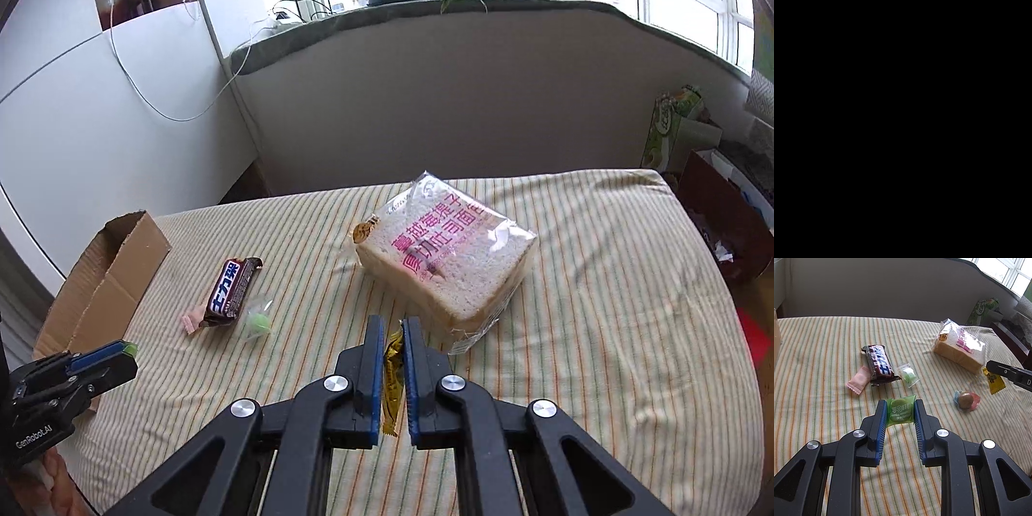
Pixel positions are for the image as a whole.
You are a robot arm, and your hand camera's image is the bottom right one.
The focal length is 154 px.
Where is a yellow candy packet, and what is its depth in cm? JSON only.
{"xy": [995, 383], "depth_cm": 20.3}
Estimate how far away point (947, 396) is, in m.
0.227
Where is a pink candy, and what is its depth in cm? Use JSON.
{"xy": [860, 379], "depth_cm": 19.8}
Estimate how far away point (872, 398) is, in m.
0.190
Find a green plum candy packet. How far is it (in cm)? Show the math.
Pixel: (900, 413)
Endpoints: (899, 398), (903, 423)
Size in pixels = √((903 − 899)² + (423 − 398)²) = 25 px
True size ≈ 2.0 cm
Depth = focal length × true size ÷ size in pixels = 154 × 2.0 ÷ 25 = 12.3 cm
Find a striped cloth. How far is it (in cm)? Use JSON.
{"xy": [829, 398], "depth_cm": 17.1}
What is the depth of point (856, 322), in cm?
28.9
